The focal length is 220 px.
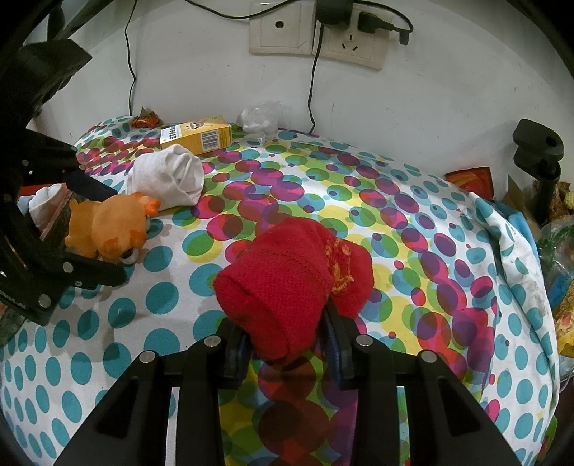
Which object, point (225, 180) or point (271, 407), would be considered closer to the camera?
point (271, 407)

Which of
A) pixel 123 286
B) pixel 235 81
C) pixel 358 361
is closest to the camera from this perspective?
pixel 358 361

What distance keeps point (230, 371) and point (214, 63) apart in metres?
0.35

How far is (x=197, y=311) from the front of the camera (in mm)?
121

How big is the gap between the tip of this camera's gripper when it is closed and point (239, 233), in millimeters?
65

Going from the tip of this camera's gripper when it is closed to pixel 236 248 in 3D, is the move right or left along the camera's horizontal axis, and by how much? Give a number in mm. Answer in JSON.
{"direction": "left", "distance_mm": 36}

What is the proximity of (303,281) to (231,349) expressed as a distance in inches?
1.51

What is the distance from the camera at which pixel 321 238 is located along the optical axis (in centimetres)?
11.2

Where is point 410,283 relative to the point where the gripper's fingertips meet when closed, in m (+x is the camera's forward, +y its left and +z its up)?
(0.011, -0.089, 0.008)

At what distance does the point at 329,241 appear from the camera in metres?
0.11

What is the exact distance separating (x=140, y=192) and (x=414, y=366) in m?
0.20

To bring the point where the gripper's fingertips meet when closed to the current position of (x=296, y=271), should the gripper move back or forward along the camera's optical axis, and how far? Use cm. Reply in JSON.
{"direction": "back", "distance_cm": 4.3}

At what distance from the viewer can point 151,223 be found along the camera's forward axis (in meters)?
0.16

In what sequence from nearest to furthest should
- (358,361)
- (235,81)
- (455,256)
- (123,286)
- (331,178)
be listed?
(358,361) → (123,286) → (455,256) → (331,178) → (235,81)

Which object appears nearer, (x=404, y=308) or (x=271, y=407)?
(x=271, y=407)

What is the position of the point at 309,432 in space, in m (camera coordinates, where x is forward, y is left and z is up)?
(0.081, -0.012, -0.096)

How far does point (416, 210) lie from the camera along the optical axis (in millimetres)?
194

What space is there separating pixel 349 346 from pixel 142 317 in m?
0.12

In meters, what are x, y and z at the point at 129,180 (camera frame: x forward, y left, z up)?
(0.156, 0.141, 0.057)

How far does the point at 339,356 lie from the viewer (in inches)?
2.79

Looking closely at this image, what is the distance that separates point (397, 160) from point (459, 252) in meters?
0.16

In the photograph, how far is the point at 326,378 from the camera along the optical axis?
3.98 inches

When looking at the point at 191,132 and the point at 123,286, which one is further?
the point at 191,132

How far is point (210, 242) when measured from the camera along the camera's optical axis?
155 millimetres

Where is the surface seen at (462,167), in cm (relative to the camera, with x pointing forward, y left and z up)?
(22.4, -24.8, 10.8)

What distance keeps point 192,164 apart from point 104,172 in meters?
0.19

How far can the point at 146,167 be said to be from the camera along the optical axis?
0.14 metres
